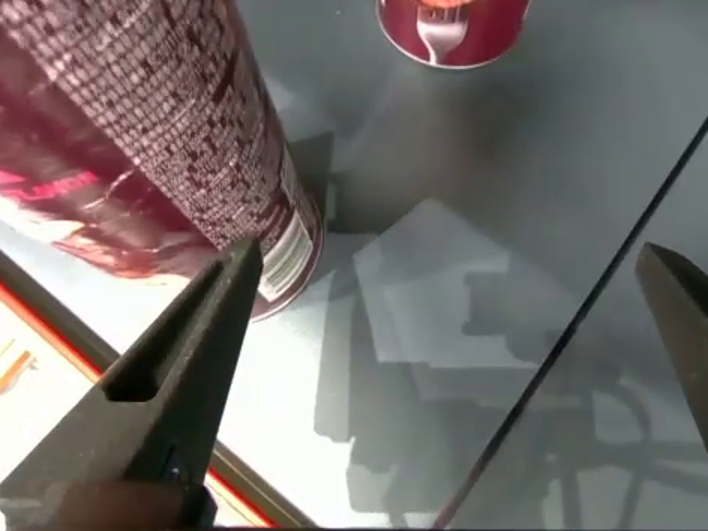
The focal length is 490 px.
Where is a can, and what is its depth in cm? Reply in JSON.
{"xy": [455, 35], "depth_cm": 20.5}
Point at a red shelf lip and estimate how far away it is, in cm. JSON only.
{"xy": [48, 336], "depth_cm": 18.5}
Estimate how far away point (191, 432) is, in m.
0.083
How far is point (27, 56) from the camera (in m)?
0.068
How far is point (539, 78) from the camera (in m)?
0.235
